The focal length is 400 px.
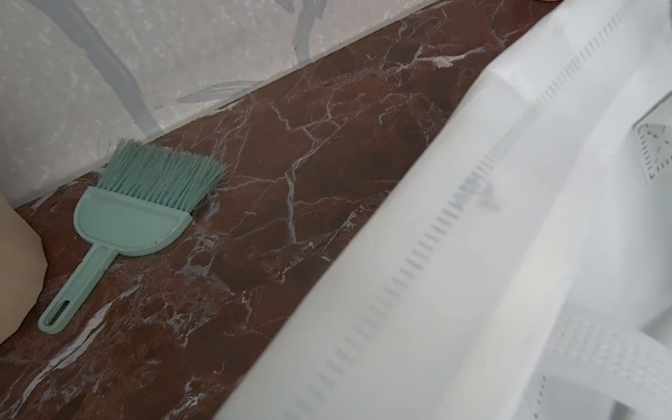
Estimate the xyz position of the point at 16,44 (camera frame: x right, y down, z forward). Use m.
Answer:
(-0.286, -0.138, 0.420)

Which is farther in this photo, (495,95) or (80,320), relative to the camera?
(80,320)

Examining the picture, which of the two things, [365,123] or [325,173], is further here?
[365,123]

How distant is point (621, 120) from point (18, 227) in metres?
0.451

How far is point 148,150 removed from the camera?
18.09 inches

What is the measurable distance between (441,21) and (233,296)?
0.413m

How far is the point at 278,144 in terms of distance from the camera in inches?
17.65

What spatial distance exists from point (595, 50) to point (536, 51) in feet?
0.082

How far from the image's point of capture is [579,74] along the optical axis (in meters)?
0.126

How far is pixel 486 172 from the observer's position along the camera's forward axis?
100 millimetres

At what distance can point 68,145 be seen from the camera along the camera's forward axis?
49.0 centimetres

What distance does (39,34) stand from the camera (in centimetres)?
42.4

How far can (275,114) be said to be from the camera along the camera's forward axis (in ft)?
1.562

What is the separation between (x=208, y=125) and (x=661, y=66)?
436 mm

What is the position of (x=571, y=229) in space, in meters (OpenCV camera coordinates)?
(0.061, 0.005, 0.096)

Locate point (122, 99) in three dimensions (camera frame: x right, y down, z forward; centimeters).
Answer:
(-23.0, -11.0, 48.7)

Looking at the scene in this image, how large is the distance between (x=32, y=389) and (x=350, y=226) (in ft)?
0.919

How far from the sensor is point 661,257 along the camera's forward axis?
144 millimetres

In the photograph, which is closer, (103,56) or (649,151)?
(649,151)

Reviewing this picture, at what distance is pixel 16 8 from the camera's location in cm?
40.6

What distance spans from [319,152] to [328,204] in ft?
0.220

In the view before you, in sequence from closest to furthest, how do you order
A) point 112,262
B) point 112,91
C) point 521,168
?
point 521,168
point 112,262
point 112,91

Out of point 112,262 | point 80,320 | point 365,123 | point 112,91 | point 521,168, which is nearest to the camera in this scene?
point 521,168
